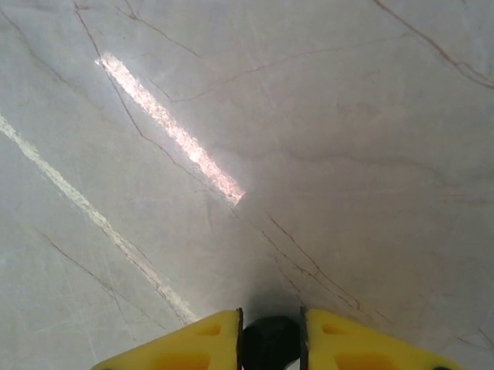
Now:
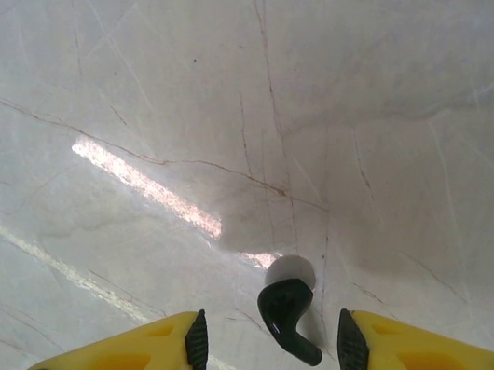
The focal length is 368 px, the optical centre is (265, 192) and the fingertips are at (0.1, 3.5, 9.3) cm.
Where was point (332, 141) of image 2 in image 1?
out of view
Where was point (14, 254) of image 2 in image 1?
[157, 164]
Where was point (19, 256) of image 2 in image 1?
[163, 168]
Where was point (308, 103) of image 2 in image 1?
out of view
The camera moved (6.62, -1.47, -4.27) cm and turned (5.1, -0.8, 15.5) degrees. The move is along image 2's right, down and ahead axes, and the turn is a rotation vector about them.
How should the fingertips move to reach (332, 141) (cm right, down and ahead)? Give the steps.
Same point in image 1: out of view, so can't triangulate
Depth by eye: about 9.8 cm
Right of the camera = (x - centre x) * depth / focal length = (332 - 265) * 9.8 / 368 = 1.8 cm
Down from the camera = (y - centre y) * depth / focal length = (141 - 192) * 9.8 / 368 = -1.4 cm
From the fingertips = (right, down, depth) - fingertips = (1.8, -1.4, 9.8) - (0.1, 3.5, 9.3) = (1.7, -4.9, 0.5) cm
Would closing now pinch that exact spot? no
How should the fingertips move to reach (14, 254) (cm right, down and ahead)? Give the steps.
Same point in image 1: (157, 164)
Lens distortion: small
Without the rotation = (157, 164) rotated by (-5.1, 0.8, -15.5) degrees = (163, 226)
Parallax in x = 163 - 14 = 149 px
Pixels from centre = 163 - 265 = -102 px
Depth = (focal length * move right - pixels from centre * move ahead) / parallax = (368 * 6.62 - (-102) * (-4.27)) / 149 = (2436.16 - 435.54) / 149 = 2000.62 / 149 = 13.4 cm
Right of the camera: about -9.3 cm
Down from the camera: about 2.3 cm
From the fingertips = (right, down, depth) - fingertips = (-9.3, 2.3, 13.4) - (0.1, 3.5, 9.3) = (-9.4, -1.2, 4.1) cm
Would closing now pinch that exact spot? no
